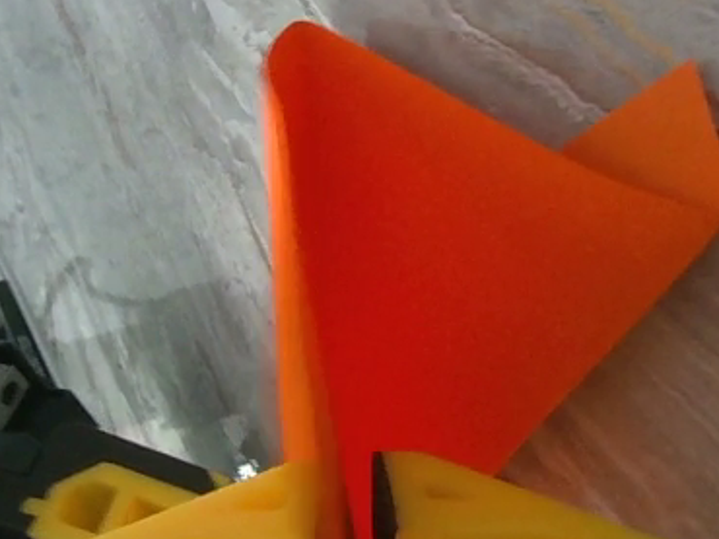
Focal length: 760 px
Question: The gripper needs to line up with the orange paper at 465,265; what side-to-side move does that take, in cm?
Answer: 1.4 centimetres right

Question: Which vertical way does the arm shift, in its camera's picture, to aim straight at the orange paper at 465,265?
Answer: up

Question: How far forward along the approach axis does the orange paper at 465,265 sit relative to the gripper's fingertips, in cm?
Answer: about 1.6 centimetres

